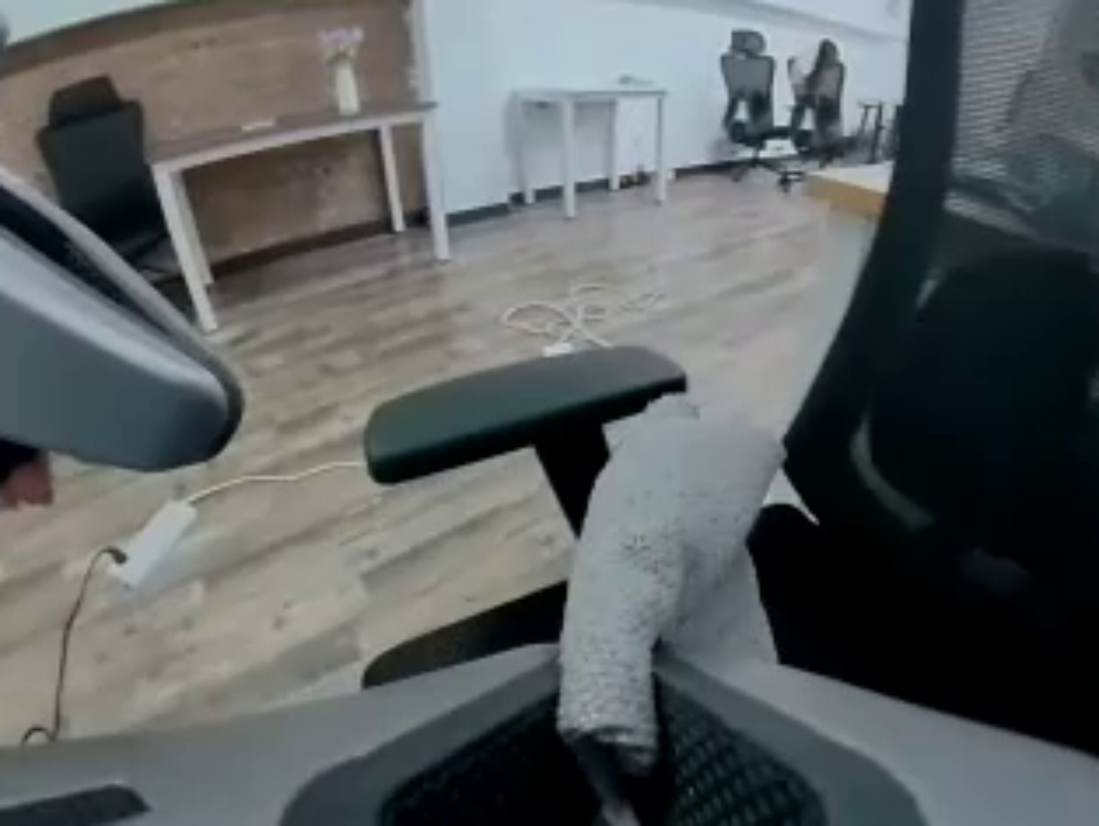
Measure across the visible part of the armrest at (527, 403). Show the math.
Actual size: about 23.2 cm
Edge pixels: (365, 447), (676, 364)
Size in the image = sqrt((676 - 365)^2 + (447 - 364)^2) = 322 px
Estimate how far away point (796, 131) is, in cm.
365.2
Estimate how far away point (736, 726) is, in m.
0.073
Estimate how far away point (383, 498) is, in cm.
113.8
